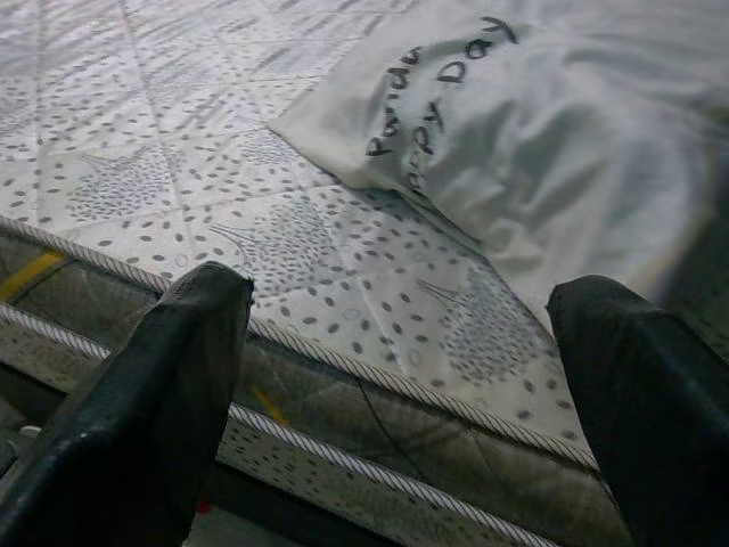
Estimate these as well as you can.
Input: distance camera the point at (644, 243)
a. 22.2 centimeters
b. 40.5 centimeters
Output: a
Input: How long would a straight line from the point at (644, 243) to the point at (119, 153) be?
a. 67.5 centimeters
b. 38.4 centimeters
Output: b
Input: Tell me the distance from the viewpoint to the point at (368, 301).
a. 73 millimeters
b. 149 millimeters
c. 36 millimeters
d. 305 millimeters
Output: d
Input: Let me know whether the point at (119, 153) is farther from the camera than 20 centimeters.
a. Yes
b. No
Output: a
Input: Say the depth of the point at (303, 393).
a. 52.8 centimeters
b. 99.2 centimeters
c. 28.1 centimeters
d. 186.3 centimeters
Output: c
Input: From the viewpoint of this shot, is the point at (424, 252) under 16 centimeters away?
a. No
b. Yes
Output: a
